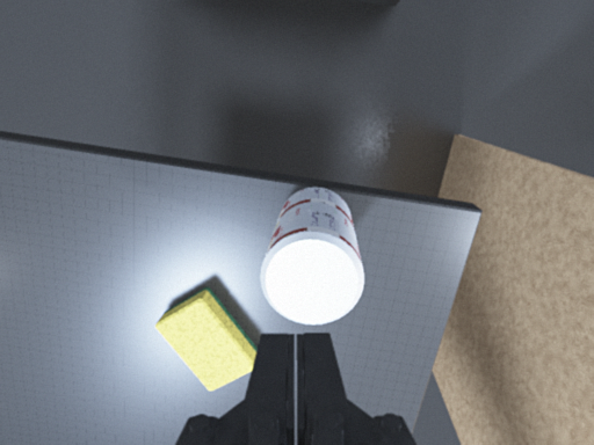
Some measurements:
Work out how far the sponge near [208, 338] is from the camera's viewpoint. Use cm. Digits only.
37.6
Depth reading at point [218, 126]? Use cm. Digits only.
125.7
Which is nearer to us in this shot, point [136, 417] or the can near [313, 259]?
can near [313, 259]
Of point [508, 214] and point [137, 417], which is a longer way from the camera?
point [508, 214]
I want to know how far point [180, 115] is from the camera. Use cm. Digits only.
125.3
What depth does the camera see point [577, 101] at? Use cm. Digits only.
116.4
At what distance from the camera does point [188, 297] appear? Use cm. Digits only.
39.3
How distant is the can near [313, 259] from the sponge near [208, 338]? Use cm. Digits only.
19.3
